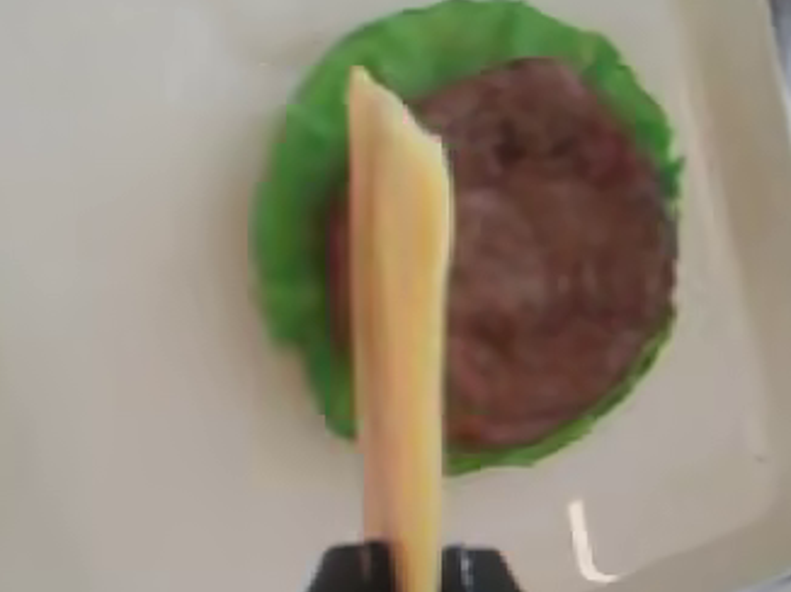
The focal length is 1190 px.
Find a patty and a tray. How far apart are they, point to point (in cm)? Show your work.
Patty: at (566, 243), depth: about 28.4 cm
Tray: at (40, 18), depth: about 27.9 cm
Offset in the image plane: about 13.5 cm
Depth offset = 28.4 - 27.9 = 0.5 cm
Straight-line distance = sqrt(offset in the image plane^2 + depth offset^2) = sqrt(13.5^2 + 0.5^2) = 13.5 cm
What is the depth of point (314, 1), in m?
0.305
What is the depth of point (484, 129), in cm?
27.2
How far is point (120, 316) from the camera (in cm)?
28.4
